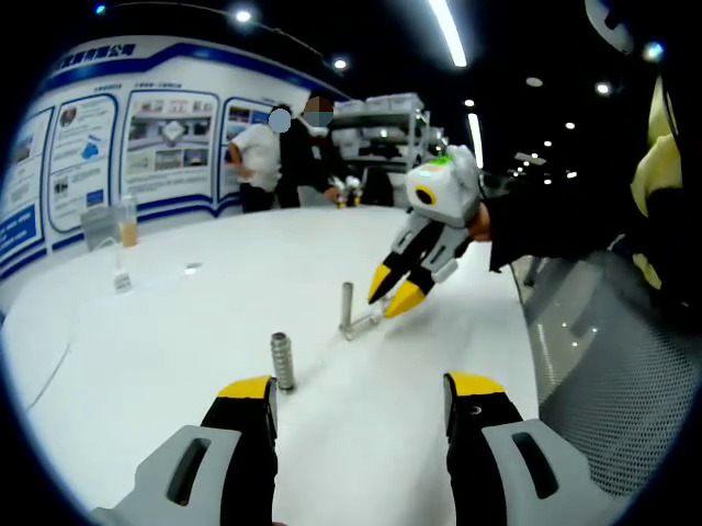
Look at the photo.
### Report the depth value at the bare cylindrical metal pin at (348, 306).
[A] 412 millimeters
[B] 252 millimeters
[B] 252 millimeters

### Using depth, how far is the bare cylindrical metal pin at (348, 306) from the coiled metal spring at (283, 359)?
[A] 108 millimeters
[B] 69 millimeters
[A] 108 millimeters

### camera to the coiled metal spring at (283, 359) distance pls
[A] 95 millimeters
[B] 158 millimeters
[B] 158 millimeters

### How much is the distance from the surface at (187, 320) to the surface at (317, 208)?
[A] 830 millimeters
[B] 1232 millimeters
[B] 1232 millimeters

### What distance separates the surface at (420, 184) from the camera?
[A] 382 millimeters
[B] 222 millimeters
[B] 222 millimeters

### Estimate how far from the lens the surface at (188, 290) is.
[A] 308 millimeters
[B] 140 millimeters
[C] 207 millimeters
[A] 308 millimeters

